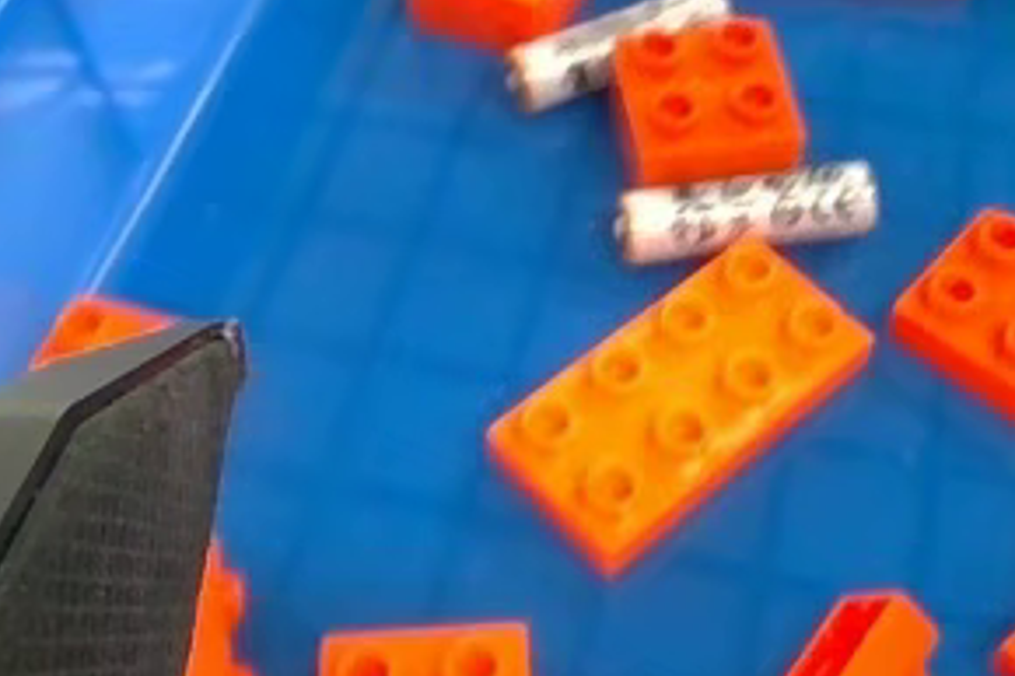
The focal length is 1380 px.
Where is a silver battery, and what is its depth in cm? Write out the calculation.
Position in the image: (568, 64)
Edges: (509, 86), (728, 3)
Size in pixels = √((728 − 509)² + (86 − 3)²) = 234 px
Physical size ≈ 4.6 cm
Depth = focal length × physical size / size in pixels = 1380 × 4.6 / 234 = 27.1 cm
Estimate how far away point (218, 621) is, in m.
0.19
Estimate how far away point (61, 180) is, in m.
0.23
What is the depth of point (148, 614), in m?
0.08
